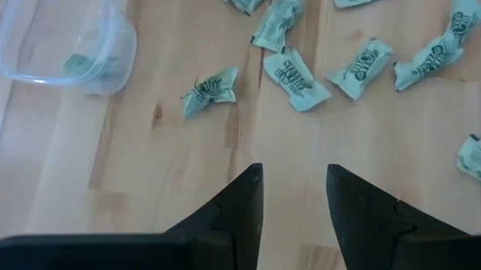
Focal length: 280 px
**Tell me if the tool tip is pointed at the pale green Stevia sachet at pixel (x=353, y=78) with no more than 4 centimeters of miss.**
nope

